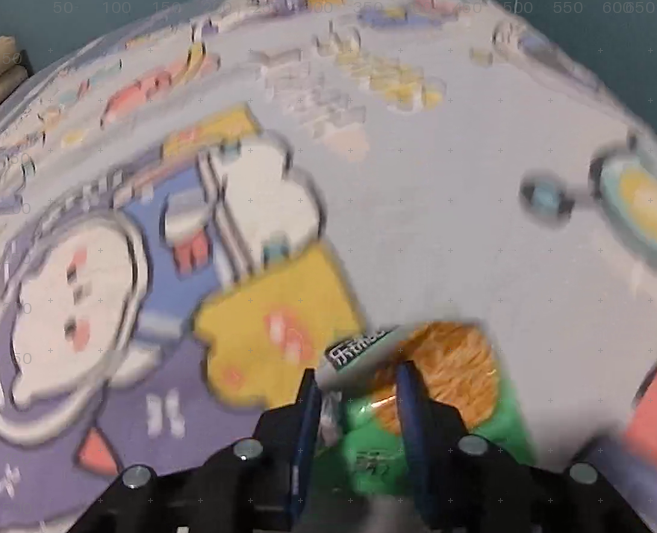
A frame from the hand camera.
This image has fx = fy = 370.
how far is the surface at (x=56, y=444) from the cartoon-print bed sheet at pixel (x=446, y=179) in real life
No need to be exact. Approx. 24 centimeters
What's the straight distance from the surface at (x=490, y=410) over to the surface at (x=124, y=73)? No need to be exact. Approx. 62 centimeters
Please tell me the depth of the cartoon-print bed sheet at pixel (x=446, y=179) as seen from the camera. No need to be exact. Approx. 18 centimeters
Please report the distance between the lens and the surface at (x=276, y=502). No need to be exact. Approx. 6 centimeters
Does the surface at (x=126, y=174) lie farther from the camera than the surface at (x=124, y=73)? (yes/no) No
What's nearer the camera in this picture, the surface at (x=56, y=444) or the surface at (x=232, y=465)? The surface at (x=232, y=465)
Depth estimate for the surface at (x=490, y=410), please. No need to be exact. Approx. 11 centimeters
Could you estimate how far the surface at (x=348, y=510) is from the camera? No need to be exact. Approx. 10 centimeters
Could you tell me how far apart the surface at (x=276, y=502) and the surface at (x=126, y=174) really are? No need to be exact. Approx. 26 centimeters
